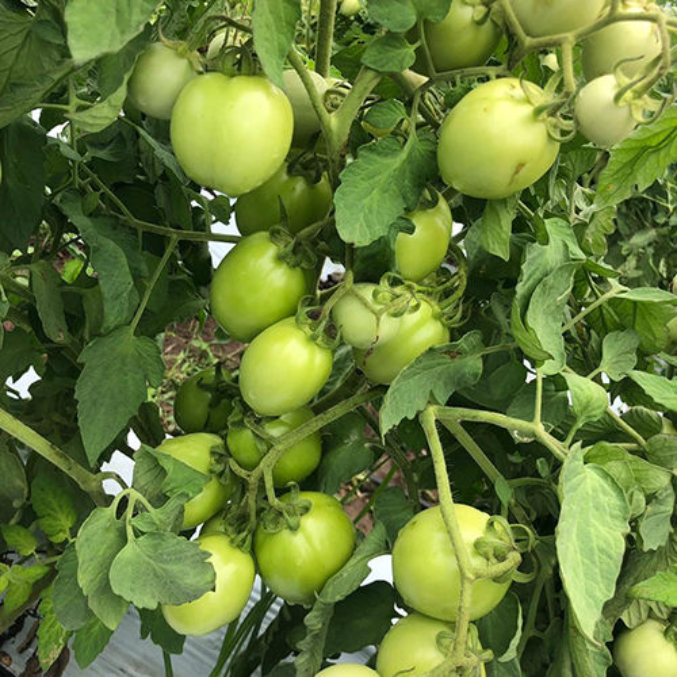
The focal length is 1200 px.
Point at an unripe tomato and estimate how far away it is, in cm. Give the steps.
Location: (230, 132)
Opposite edges: (172, 141), (293, 121)
Size in the image = √((293 - 172)² + (141 - 121)²) = 123 px
Actual size ≈ 6.3 cm
Distance from the camera = focal length · actual size / size in the image = 1200 · 6.3 / 123 = 61.5 cm
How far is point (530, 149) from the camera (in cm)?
61.3
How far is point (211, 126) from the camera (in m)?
0.61
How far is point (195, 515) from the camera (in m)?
0.72
